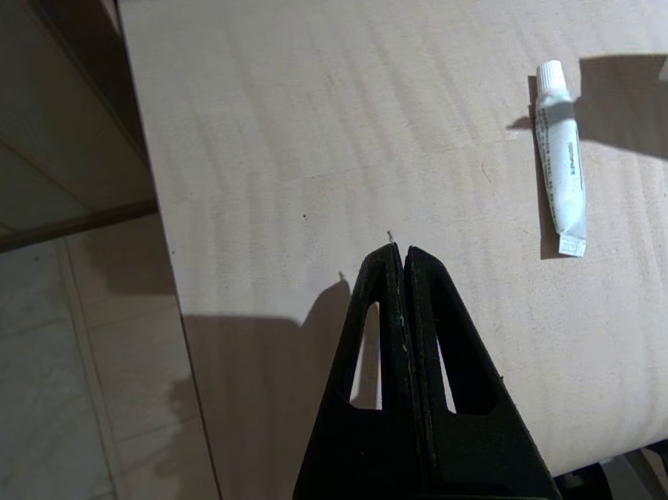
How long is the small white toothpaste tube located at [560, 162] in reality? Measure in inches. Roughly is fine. 3in
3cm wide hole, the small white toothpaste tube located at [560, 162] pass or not Yep
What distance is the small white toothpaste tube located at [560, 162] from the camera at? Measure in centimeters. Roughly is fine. 18cm
